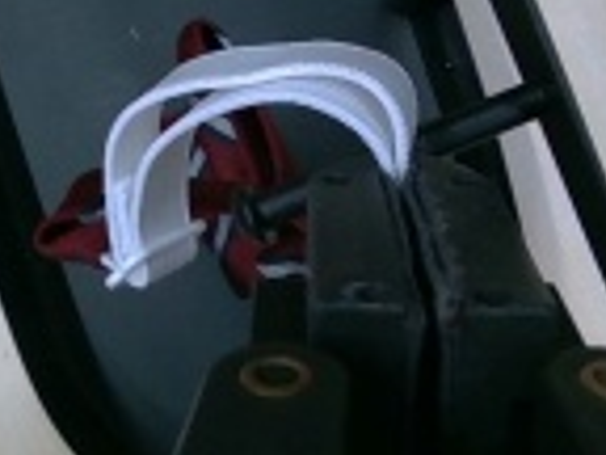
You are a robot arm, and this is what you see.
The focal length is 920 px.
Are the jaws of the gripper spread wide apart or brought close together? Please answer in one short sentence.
The jaws of the gripper are brought close together.
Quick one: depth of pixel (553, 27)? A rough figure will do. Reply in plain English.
The range from the camera to pixel (553, 27) is 293 mm.
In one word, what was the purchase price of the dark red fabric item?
Unknown
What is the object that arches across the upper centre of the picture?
A white strap
